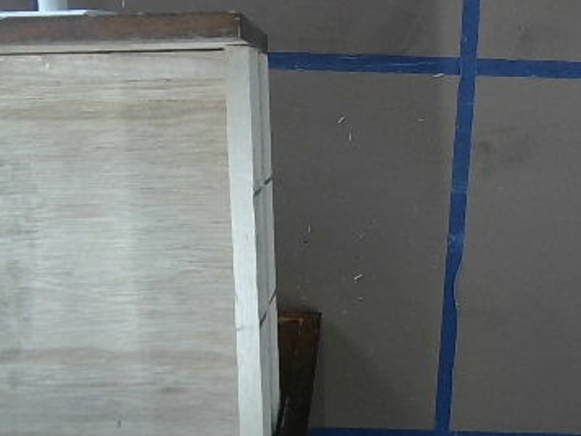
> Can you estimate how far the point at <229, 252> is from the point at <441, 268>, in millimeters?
172mm
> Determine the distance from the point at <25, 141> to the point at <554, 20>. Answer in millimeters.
288mm
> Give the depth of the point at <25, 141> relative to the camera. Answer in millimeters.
340mm
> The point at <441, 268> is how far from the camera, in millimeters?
462mm
